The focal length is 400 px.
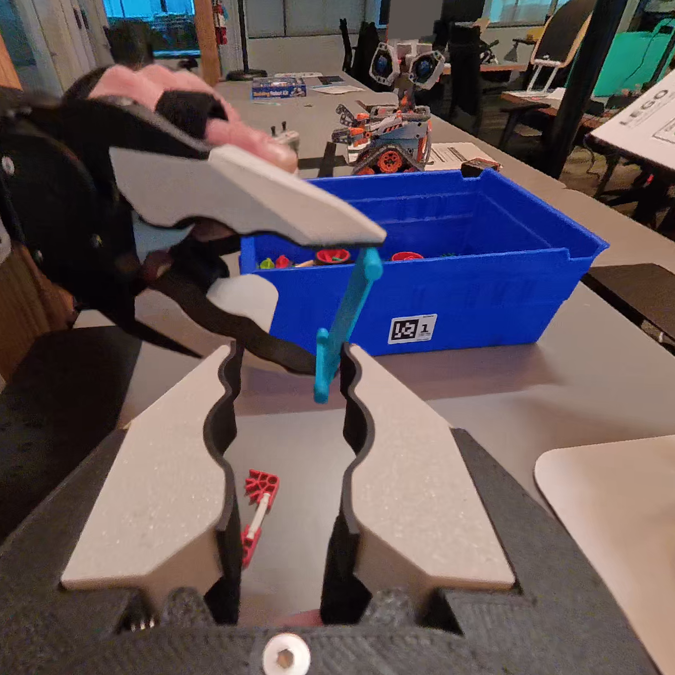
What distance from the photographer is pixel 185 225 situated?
15.3 centimetres

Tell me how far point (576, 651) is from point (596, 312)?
47.6 cm

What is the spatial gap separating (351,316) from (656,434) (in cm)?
30.5

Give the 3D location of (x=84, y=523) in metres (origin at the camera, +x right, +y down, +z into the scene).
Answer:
(-0.045, 0.033, 0.062)

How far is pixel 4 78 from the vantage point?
21.83 inches

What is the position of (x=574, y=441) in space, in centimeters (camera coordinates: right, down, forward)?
(17.4, 8.1, 31.6)

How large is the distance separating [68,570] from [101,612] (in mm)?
10

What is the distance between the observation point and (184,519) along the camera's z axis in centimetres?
6.5

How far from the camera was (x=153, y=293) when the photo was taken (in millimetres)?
176

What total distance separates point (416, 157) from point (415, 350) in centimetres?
47.3

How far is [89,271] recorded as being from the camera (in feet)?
0.575

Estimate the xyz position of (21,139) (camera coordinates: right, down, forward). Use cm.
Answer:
(-11.9, -7.3, 14.6)

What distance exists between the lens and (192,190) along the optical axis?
143 mm

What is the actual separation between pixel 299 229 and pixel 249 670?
12.2cm

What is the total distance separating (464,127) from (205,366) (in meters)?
2.729

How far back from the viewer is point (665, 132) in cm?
27.8

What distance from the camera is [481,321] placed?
38.0 cm

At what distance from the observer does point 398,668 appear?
4.5 centimetres
